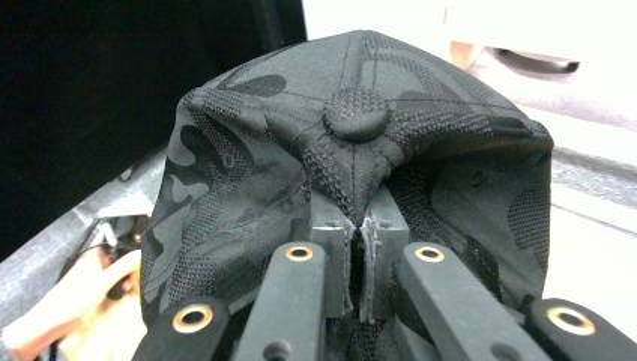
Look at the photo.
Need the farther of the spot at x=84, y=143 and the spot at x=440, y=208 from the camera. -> The spot at x=84, y=143.
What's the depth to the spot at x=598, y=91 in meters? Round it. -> About 1.5 m.
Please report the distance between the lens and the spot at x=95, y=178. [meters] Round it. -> About 1.5 m.
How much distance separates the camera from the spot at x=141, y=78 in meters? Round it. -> About 1.4 m.
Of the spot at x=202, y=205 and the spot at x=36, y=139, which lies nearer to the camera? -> The spot at x=202, y=205.
